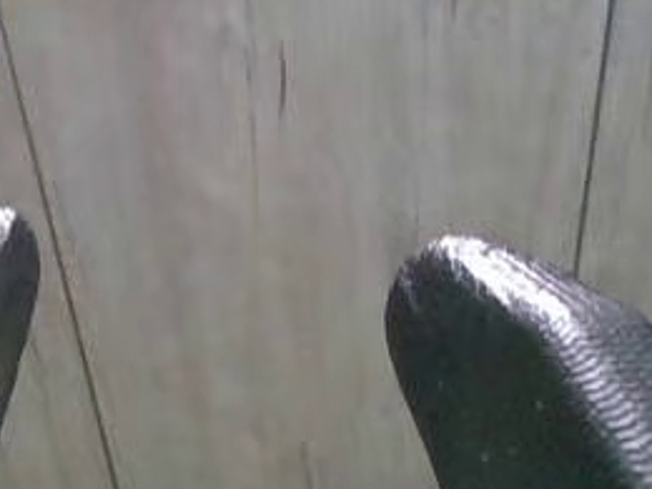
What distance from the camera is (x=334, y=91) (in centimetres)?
68.6

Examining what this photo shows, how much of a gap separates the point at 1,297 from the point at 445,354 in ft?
0.13

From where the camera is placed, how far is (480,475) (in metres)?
0.09

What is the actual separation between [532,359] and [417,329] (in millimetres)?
22

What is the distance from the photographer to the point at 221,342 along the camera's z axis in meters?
0.83

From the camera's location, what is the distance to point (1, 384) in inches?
3.29

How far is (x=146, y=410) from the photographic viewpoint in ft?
2.85

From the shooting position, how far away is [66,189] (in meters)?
0.70

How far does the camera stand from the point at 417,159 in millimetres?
736

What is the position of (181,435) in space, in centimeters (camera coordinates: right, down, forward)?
(-12.7, 16.6, 89.9)

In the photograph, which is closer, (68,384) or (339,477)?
(68,384)

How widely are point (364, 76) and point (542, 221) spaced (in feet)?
0.65

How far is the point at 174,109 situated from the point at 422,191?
19.4 cm

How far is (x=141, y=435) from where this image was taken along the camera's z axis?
2.923 feet

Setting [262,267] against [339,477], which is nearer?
[262,267]

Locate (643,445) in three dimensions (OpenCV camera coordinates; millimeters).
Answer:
(20, 13, 71)

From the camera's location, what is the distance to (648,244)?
83.2 cm

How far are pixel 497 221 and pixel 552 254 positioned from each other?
60 mm

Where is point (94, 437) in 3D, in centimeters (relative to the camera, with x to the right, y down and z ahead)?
(-20.2, 16.9, 88.5)

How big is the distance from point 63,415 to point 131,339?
10.7 centimetres
